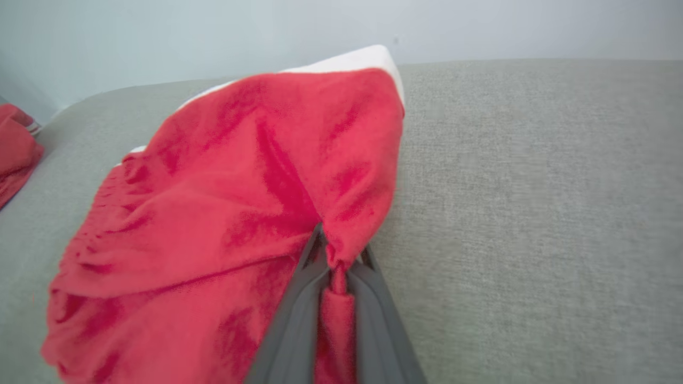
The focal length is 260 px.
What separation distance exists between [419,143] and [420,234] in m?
0.072

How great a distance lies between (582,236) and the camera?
0.128 m

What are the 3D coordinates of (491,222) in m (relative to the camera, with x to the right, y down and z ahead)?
(0.081, 0.006, 0.141)

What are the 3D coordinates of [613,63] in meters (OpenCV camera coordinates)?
(0.215, -0.117, 0.195)

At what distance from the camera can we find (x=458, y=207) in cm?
15.0

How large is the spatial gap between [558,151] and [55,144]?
58.3 centimetres

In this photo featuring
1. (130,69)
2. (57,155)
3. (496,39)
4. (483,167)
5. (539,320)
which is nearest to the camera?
(539,320)

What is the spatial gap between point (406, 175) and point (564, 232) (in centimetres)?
8.9

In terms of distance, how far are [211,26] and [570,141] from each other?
644 mm

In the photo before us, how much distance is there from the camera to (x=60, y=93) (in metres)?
0.815

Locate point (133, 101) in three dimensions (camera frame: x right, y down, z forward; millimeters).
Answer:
(-296, -158, 363)

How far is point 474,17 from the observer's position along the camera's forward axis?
41.9cm

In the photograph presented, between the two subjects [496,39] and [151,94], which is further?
[496,39]

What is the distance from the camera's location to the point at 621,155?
0.482 ft

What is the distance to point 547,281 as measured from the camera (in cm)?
12.1

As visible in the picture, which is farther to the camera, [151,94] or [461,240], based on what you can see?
[151,94]

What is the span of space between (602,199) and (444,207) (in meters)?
0.081

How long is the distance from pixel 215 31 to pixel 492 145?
608mm

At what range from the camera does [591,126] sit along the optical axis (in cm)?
16.3

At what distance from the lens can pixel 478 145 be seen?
0.172 m

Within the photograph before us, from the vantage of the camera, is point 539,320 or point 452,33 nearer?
point 539,320

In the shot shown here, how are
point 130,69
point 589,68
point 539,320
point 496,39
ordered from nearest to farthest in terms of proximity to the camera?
point 539,320
point 589,68
point 496,39
point 130,69

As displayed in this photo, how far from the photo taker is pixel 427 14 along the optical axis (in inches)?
17.00
